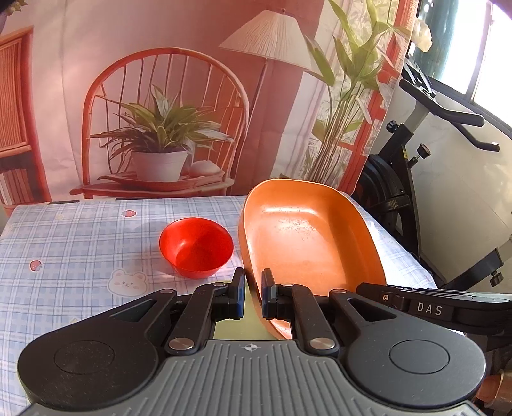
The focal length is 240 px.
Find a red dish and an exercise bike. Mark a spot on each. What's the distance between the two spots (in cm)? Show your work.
Red dish: pixel (198, 246), depth ≈ 41.8 cm
Exercise bike: pixel (384, 188), depth ≈ 85.0 cm
Gap across the image ≈ 65.1 cm
Depth gap = 85.0 - 41.8 = 43.2 cm
Straight-line distance = √(gap across the image² + depth gap²) = √(65.1² + 43.2²) = 78.1 cm
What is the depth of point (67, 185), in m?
0.48
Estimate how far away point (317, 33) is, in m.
0.45
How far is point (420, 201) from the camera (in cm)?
94.8
